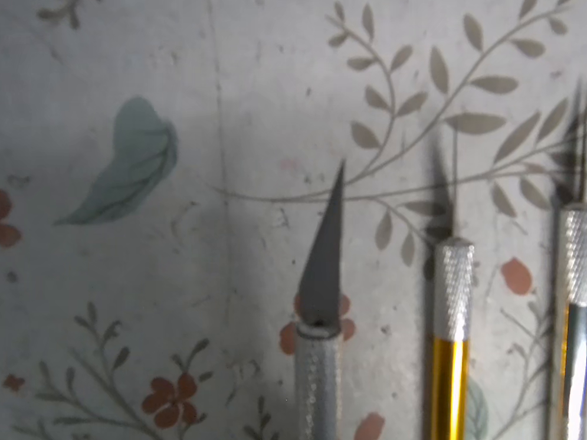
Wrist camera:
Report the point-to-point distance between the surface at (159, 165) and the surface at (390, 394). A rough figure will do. 0.07 meters
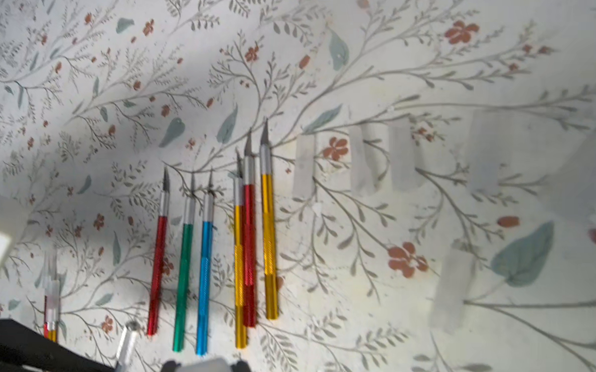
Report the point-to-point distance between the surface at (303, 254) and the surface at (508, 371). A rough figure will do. 0.11 meters
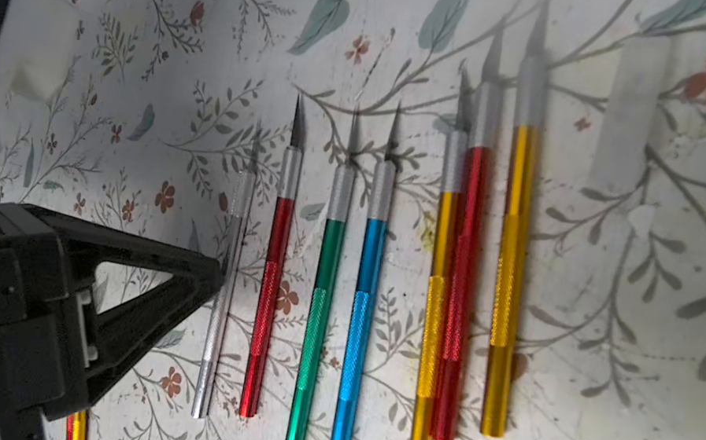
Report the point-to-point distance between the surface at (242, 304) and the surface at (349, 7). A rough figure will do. 0.13 meters
